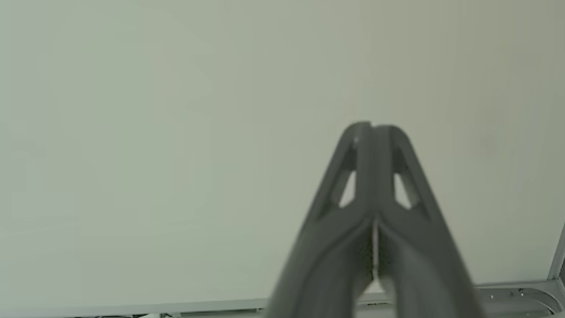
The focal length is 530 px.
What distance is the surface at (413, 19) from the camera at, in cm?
Approximately 63.9cm
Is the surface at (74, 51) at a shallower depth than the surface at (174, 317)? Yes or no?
Yes
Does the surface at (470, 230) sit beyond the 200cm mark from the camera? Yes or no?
No
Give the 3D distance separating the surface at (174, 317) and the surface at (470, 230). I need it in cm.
Approximately 51.3cm
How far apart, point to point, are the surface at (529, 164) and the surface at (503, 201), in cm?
Approximately 7.9cm
